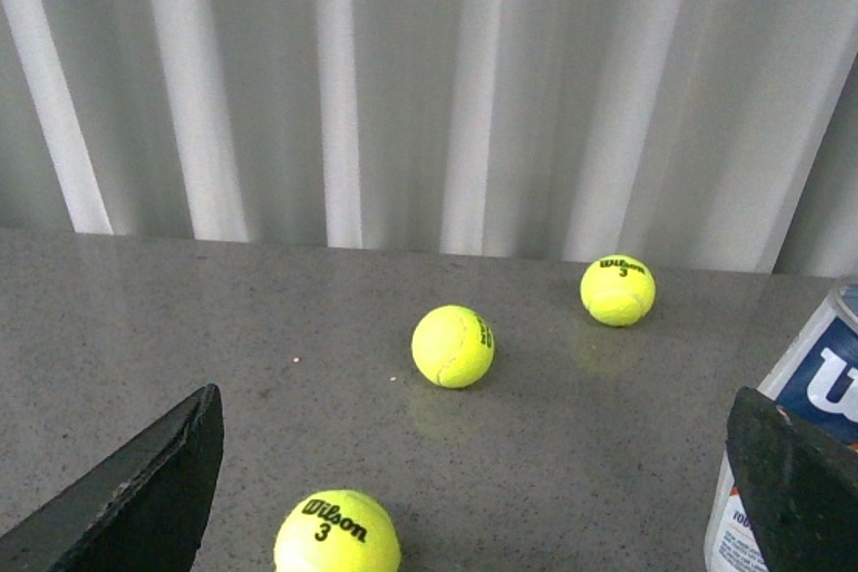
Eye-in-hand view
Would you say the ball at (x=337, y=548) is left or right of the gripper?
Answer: left
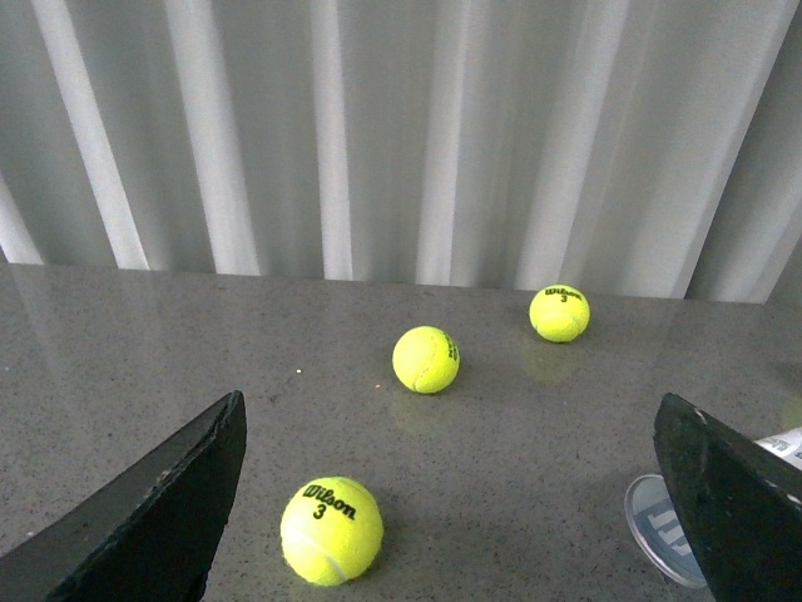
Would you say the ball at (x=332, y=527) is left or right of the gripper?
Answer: left
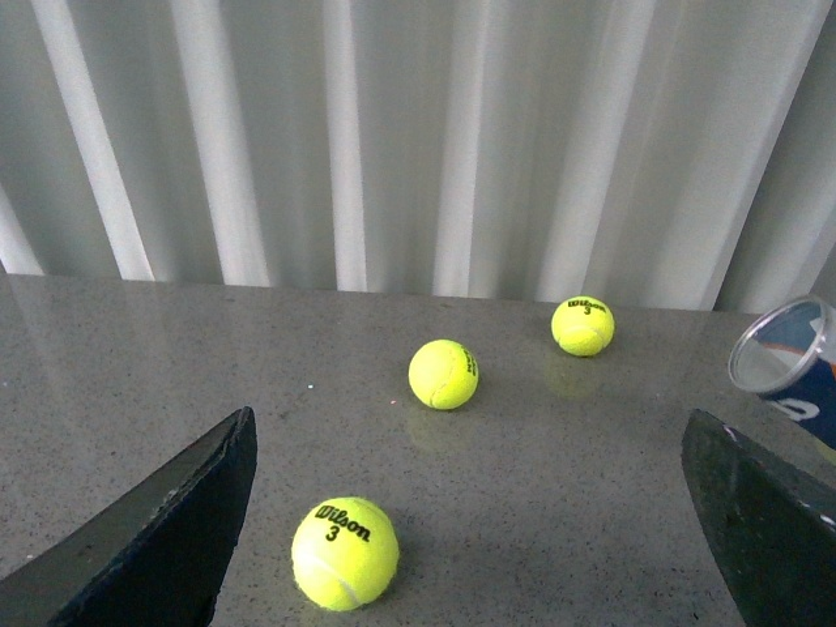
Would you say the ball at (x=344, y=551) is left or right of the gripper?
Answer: left
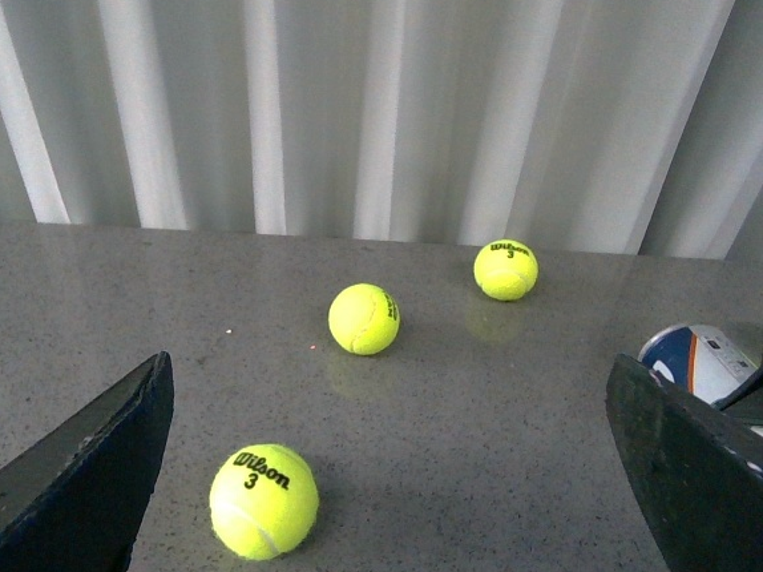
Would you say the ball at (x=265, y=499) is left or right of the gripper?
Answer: left
